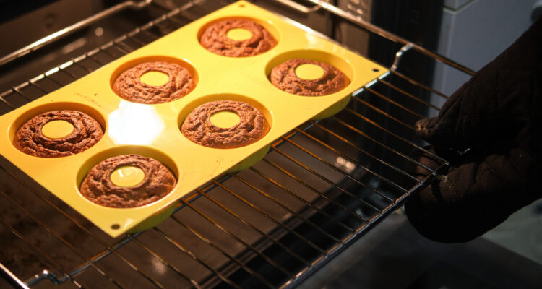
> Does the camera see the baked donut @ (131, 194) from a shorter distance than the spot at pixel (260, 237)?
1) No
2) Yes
2)
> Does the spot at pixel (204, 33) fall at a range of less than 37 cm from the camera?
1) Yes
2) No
2)
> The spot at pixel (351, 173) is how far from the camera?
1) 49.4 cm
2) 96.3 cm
2)
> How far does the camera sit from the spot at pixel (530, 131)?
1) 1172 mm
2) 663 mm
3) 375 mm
2)
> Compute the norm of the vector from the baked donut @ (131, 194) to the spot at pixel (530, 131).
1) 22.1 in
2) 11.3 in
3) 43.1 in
2)
